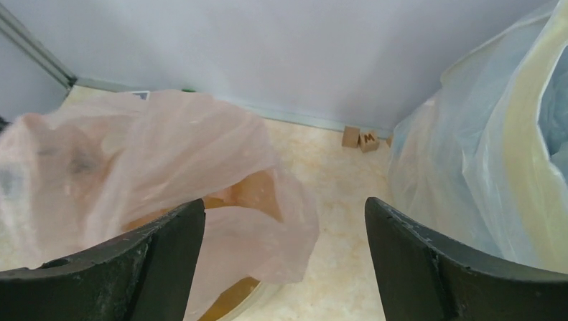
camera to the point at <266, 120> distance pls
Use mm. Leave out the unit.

668

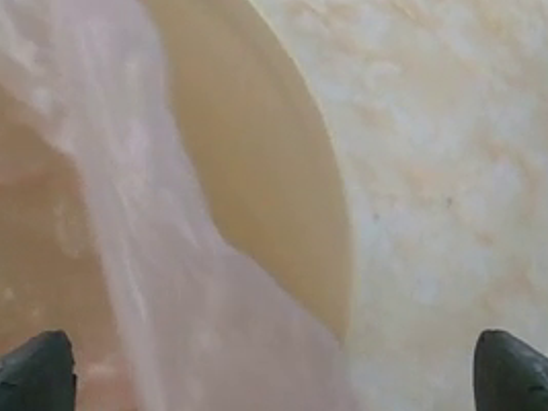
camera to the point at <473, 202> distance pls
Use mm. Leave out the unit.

528

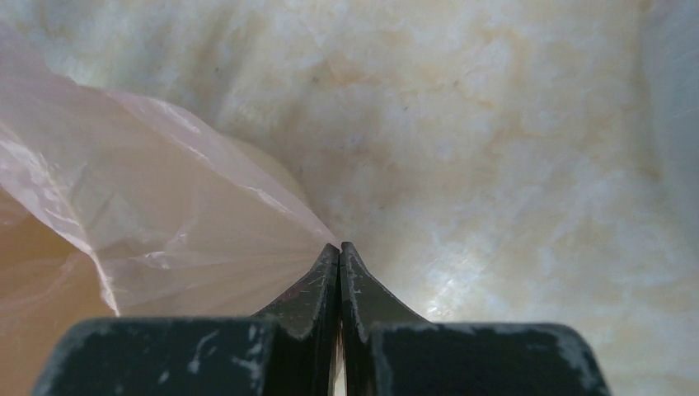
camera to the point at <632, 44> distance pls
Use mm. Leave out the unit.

278

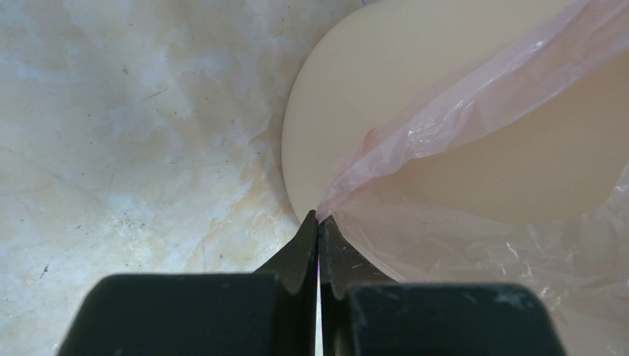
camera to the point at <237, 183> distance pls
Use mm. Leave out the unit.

210

